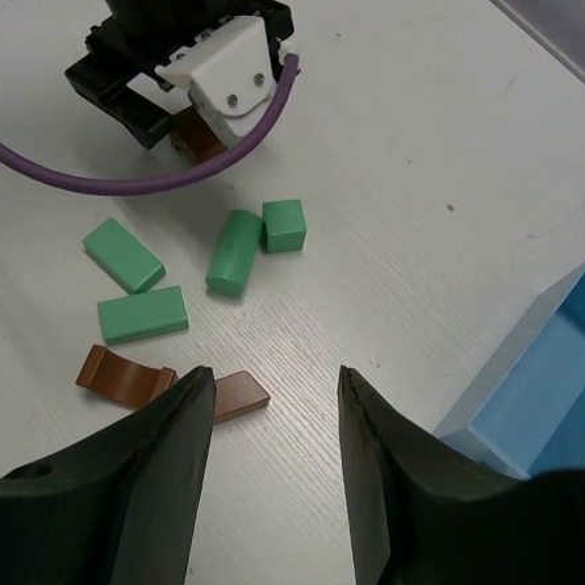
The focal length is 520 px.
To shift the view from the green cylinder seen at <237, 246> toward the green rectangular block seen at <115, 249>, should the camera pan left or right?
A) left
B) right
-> A
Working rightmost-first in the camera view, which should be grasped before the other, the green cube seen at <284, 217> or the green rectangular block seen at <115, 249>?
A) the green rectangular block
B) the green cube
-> B
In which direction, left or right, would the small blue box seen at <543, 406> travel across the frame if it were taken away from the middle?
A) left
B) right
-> B
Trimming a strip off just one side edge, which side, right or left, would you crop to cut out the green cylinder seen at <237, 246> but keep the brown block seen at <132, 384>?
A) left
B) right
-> B
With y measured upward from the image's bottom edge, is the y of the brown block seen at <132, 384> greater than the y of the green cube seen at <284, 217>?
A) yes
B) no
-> B
